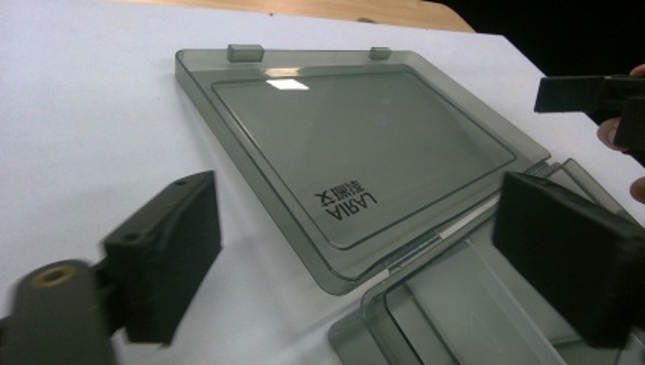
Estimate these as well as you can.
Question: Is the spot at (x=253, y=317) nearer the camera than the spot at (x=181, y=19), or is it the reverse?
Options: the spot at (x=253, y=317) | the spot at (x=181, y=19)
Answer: the spot at (x=253, y=317)

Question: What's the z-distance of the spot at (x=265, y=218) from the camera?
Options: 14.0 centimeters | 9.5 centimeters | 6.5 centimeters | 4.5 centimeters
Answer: 14.0 centimeters

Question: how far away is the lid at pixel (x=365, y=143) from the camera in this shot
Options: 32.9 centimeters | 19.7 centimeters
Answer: 19.7 centimeters

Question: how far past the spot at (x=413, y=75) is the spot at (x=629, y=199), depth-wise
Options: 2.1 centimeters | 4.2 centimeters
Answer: 4.2 centimeters

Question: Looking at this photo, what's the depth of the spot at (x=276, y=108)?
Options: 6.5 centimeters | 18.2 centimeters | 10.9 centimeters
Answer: 18.2 centimeters

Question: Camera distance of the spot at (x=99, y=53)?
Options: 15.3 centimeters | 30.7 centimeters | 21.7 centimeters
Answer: 15.3 centimeters

